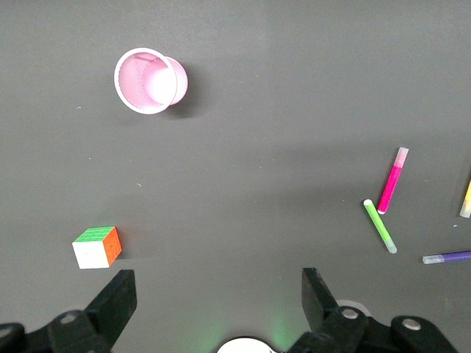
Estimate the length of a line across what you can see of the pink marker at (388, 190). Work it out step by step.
Actual size ≈ 13.0 cm
Endpoints: (380, 213), (404, 148)
Apparent size = √((404 - 380)² + (213 - 148)²) = 69 px
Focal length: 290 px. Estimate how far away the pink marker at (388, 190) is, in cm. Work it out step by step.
Distance = focal length · actual size / apparent size = 290 · 13.0 / 69 = 54.6 cm
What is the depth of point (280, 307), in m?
0.65
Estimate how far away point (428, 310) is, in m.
0.63
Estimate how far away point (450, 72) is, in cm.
47.4
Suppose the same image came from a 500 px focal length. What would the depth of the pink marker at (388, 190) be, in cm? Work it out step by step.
Distance = focal length · actual size / apparent size = 500 · 13.0 / 69 = 94.2 cm
